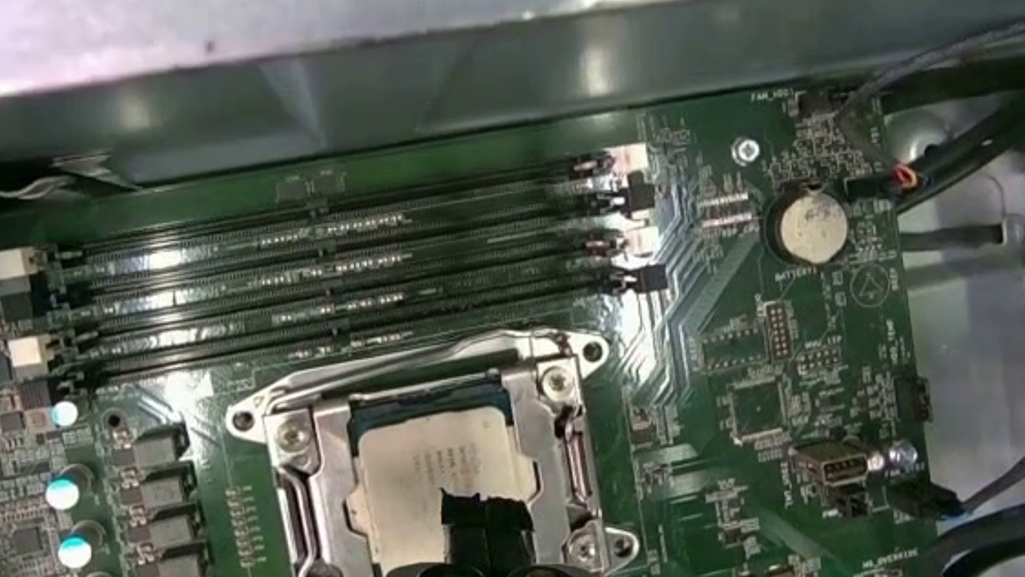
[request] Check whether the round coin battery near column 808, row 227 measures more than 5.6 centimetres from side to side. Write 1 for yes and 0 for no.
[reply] 0
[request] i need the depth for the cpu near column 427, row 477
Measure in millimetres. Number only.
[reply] 188
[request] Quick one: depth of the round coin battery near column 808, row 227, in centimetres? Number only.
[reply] 20.0
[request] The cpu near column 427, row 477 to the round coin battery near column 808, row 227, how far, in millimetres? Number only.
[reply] 125
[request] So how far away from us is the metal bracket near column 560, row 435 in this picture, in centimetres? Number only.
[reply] 19.5
